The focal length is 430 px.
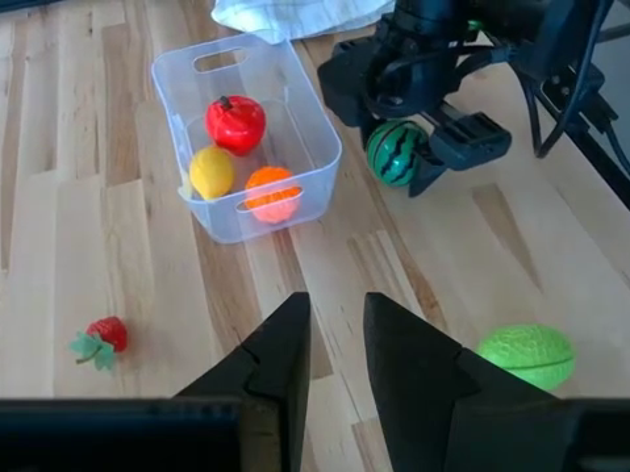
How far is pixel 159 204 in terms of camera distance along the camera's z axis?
42.8 cm

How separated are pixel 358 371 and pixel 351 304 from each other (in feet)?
0.187

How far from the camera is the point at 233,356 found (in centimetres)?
7.0

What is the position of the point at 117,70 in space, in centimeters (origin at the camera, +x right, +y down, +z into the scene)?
(-25.2, -21.1, 53.6)

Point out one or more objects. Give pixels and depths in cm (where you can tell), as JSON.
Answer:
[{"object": "lemon", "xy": [212, 172], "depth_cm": 38.6}, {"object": "orange", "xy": [276, 196], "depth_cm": 35.1}, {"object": "clear tupperware", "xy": [300, 126]}, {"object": "red pepper", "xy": [234, 121], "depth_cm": 40.7}]

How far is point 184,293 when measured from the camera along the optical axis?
1.238 feet

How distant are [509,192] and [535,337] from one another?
0.164m

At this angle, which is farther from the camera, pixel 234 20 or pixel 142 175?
pixel 234 20

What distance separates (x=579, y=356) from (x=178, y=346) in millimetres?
327

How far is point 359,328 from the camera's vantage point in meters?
0.358

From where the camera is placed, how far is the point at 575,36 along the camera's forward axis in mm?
268

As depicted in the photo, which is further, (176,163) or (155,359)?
(176,163)

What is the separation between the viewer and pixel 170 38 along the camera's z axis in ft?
1.856

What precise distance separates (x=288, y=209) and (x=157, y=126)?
0.216 meters

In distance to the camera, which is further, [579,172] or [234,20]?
[234,20]

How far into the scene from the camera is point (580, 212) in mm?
410

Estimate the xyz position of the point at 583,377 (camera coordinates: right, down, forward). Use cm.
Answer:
(21.0, 11.1, 33.3)

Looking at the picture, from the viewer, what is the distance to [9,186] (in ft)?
1.464
